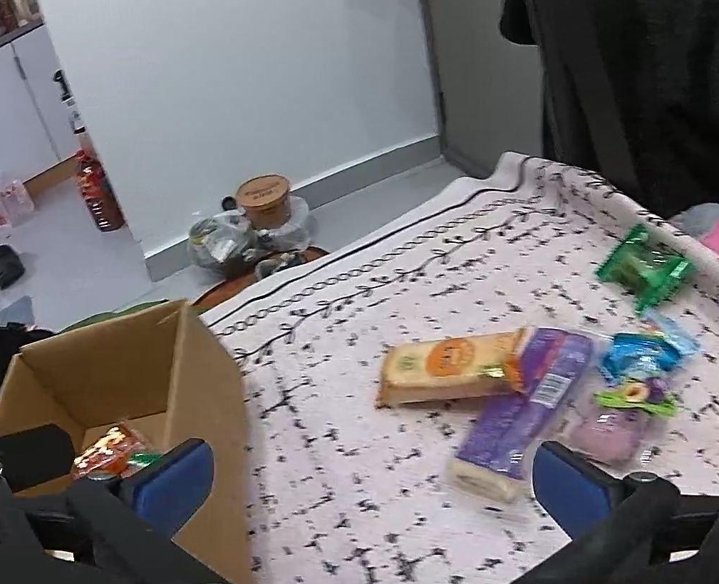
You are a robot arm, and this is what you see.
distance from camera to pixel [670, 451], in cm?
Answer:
around 26.4 centimeters
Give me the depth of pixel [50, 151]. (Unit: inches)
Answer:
around 82.9 inches
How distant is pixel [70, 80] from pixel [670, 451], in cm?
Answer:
around 132.2 centimeters
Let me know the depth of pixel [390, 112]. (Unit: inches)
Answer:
around 57.3 inches
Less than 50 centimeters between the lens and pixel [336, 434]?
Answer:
yes
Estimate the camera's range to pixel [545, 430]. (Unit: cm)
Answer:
around 28.0 centimeters
